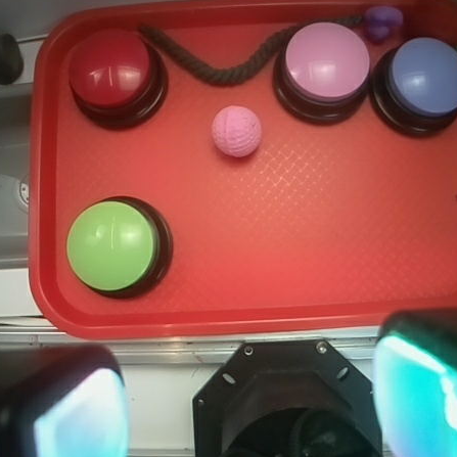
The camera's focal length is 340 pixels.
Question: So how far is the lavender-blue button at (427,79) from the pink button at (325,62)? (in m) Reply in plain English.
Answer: About 0.086 meters apart.

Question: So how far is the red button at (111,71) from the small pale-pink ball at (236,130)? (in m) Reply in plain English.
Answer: About 0.115 meters apart.

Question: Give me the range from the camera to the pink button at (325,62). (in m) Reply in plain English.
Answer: I'd say 0.268 meters.

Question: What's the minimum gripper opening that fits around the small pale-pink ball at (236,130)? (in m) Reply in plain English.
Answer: Around 0.041 meters, I'd say.

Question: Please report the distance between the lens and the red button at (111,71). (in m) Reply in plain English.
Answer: The red button at (111,71) sits about 0.269 meters away.

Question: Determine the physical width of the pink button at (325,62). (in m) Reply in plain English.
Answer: Approximately 0.070 meters.

